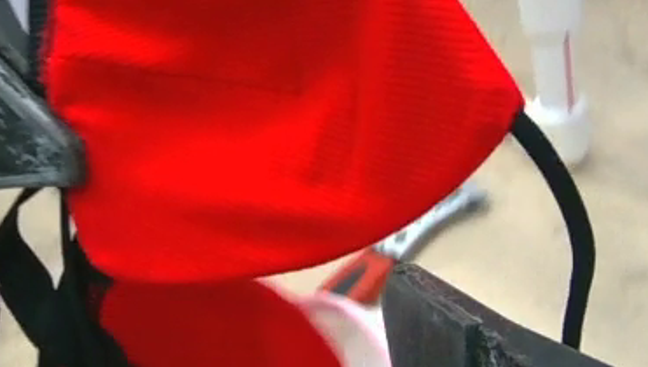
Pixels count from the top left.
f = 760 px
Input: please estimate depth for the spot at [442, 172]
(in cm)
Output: 17.7 cm
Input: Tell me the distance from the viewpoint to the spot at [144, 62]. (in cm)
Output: 20.2 cm
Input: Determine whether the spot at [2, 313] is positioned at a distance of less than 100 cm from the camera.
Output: Yes
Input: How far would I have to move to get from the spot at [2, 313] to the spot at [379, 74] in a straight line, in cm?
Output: 52.5 cm
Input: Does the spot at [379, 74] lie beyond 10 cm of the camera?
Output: Yes
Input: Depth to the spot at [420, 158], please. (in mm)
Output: 179 mm
